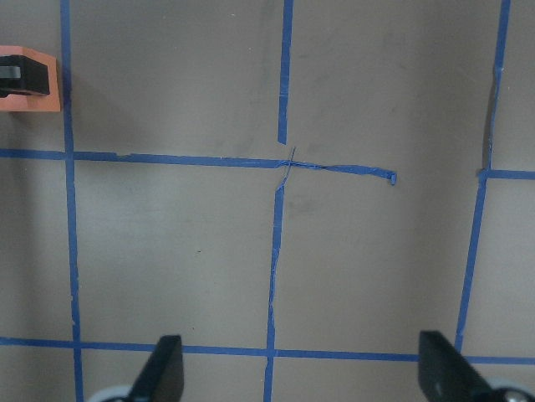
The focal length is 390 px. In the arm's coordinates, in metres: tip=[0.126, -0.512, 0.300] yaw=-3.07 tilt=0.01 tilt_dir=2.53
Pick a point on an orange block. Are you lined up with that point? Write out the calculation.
Orange block: at (13, 102)
Where the gripper would land: (278, 222)
Gap right in the picture ≈ -0.268 m
Gap up in the picture ≈ 0.139 m
Picture right, in the arm's axes = (cos(yaw), sin(yaw)) = (cos(-3.07), sin(-3.07)) = (-0.997, -0.072)
Picture up, in the arm's axes = (-sin(yaw), cos(yaw)) = (0.072, -0.997)
Move = gap right · picture right + gap up · picture up = -0.268 · (-0.997, -0.072) + 0.139 · (0.072, -0.997) = (0.277, -0.119) m
Target = tip + move = (0.126, -0.512) + (0.277, -0.119) = (0.403, -0.631) m
Distance to move = √(0.277² + (-0.119)²) = 0.301 m
Lined up (within 0.02 m)? 0.301 ≥ 0.02, so no
